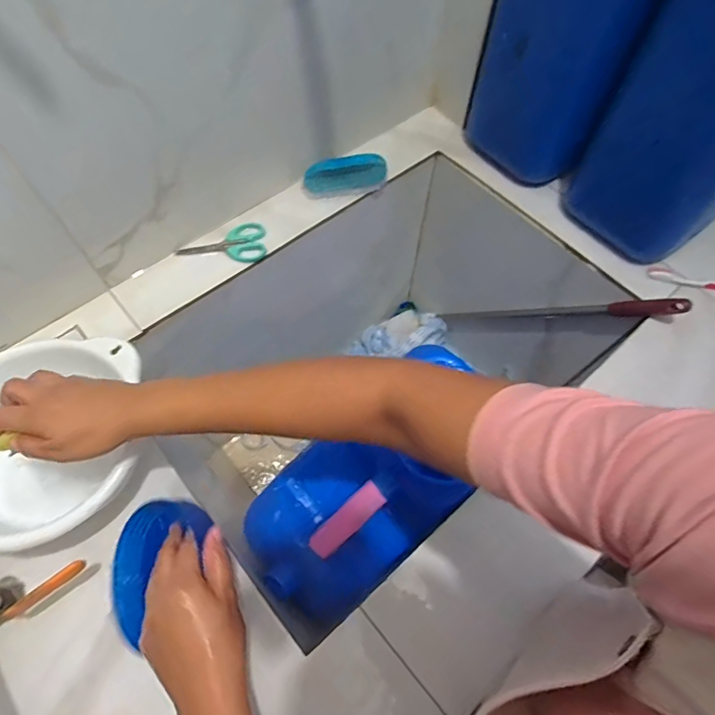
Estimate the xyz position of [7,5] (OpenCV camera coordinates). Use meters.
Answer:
(-0.273, -0.275, 0.370)

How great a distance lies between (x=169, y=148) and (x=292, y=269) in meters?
0.430

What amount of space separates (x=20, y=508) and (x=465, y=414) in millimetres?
459

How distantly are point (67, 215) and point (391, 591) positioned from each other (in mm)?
524

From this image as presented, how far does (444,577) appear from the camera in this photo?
0.475m

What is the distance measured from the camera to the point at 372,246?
3.079 ft

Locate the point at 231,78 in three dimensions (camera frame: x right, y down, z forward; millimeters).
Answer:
(-147, -325, 551)

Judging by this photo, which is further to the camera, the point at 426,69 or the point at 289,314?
the point at 289,314

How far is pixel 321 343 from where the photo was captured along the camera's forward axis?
3.434 feet

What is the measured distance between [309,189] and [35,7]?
1.210 ft

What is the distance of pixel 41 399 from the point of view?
1.288ft

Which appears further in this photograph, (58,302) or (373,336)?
(373,336)

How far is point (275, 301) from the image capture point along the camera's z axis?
0.969m

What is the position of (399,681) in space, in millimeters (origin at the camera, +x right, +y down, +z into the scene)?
(39, 302, 442)

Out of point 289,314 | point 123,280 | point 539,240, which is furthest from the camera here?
point 289,314

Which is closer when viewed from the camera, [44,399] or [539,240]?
[44,399]

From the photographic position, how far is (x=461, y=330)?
98.0 cm

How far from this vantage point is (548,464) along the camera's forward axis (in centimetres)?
23.6

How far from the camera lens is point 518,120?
0.673m

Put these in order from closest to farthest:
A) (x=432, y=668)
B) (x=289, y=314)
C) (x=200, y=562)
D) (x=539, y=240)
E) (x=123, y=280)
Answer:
(x=200, y=562) → (x=432, y=668) → (x=123, y=280) → (x=539, y=240) → (x=289, y=314)

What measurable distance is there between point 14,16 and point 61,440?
0.340 meters

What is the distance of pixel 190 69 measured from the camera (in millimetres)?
545

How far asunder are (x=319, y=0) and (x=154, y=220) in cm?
31.8
